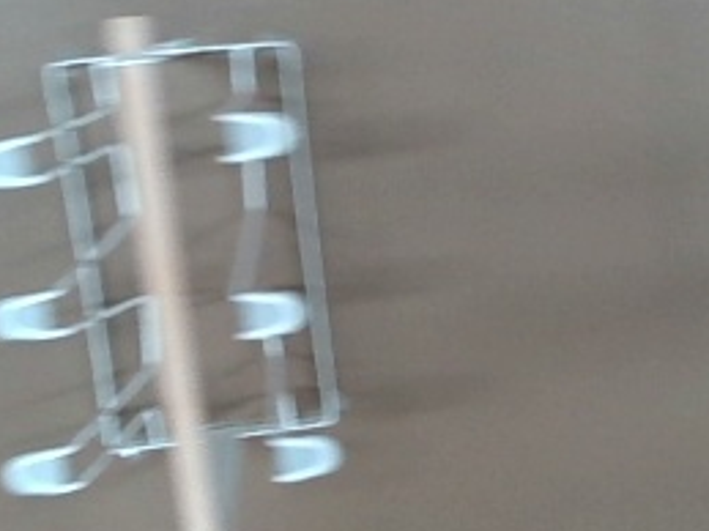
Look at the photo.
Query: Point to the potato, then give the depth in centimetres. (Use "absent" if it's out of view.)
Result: absent
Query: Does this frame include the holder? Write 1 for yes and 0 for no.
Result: 1
